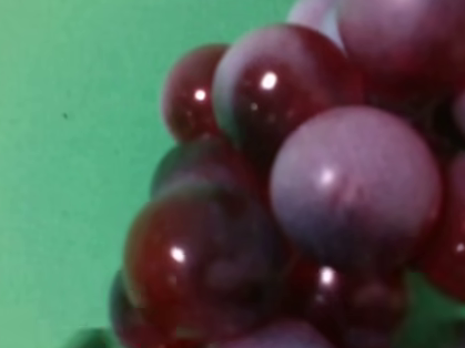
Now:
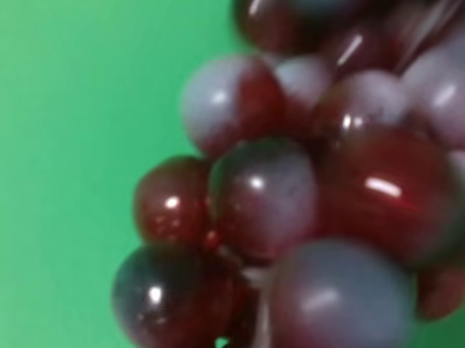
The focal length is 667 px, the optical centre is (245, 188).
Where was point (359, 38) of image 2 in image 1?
out of view
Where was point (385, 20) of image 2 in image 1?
out of view
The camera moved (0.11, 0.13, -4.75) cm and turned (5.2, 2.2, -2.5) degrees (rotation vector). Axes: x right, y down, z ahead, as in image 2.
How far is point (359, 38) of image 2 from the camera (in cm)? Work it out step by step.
Match in image 1: out of view, so can't triangulate
Estimated depth: about 12.7 cm
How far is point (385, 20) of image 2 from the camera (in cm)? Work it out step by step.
Match in image 1: out of view, so can't triangulate
Estimated depth: about 13.0 cm
